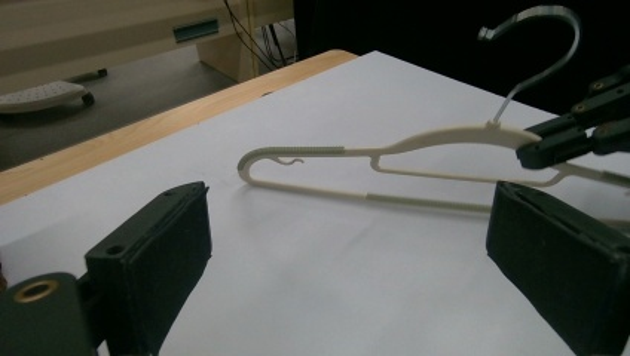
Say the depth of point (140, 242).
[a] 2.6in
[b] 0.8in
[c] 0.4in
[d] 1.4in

[a] 2.6in

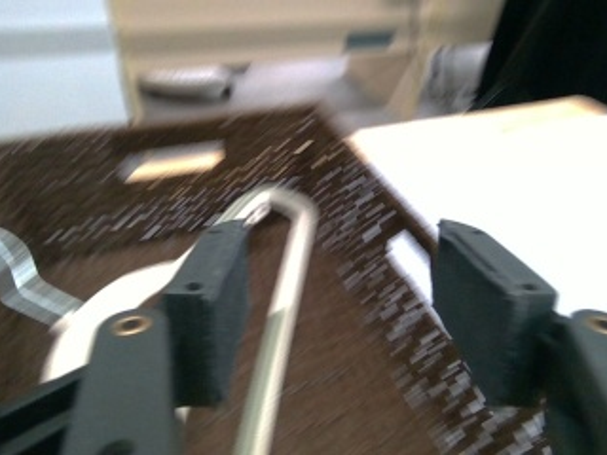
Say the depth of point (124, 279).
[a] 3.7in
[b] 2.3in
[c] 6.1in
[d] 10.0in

[d] 10.0in

